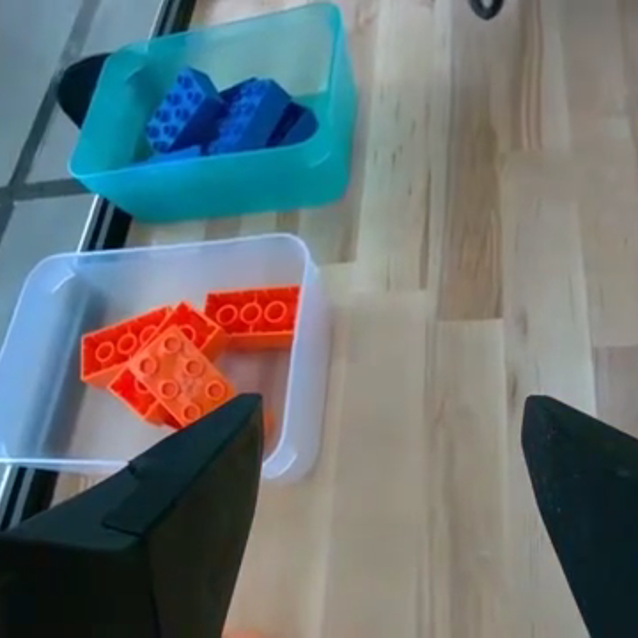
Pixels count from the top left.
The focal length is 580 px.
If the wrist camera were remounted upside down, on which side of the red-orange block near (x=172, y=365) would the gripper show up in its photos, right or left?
left
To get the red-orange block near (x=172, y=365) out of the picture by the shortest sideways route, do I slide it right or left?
left
